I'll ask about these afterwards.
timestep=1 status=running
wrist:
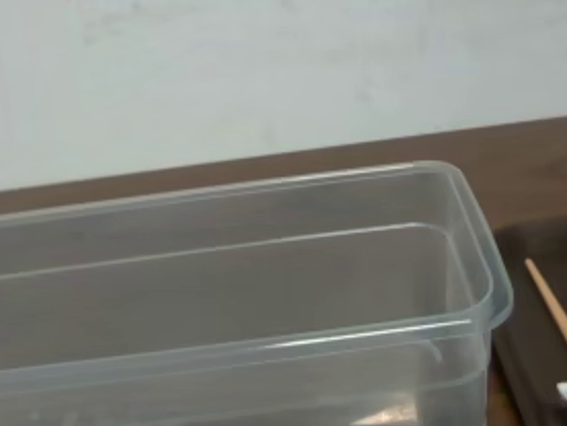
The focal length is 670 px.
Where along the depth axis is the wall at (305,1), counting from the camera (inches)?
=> 22.5 inches
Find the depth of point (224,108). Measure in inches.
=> 24.4 inches
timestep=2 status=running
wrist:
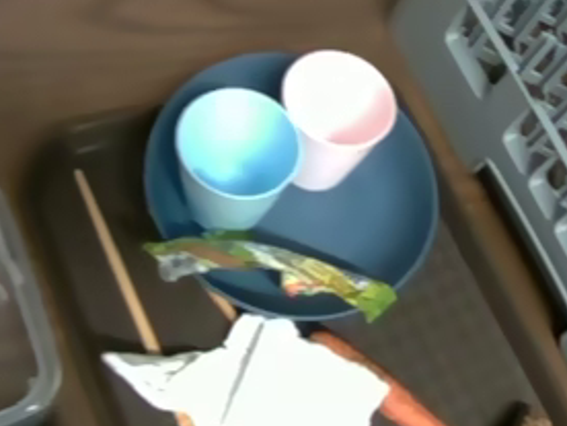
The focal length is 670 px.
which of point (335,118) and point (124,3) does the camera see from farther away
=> point (124,3)
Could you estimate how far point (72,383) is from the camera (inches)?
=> 16.7 inches
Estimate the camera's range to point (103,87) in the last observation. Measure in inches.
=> 20.5 inches
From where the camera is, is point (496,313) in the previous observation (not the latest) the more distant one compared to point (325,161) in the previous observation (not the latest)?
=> no
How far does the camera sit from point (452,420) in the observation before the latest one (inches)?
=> 9.9 inches
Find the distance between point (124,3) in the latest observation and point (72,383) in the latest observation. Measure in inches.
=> 12.0 inches
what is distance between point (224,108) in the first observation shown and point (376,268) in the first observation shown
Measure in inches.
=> 12.0 inches
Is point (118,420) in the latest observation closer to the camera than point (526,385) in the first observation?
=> no
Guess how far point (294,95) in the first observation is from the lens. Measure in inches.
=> 24.0 inches
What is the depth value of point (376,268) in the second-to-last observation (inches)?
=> 14.1 inches
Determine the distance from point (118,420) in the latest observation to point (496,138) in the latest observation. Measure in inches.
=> 13.2 inches
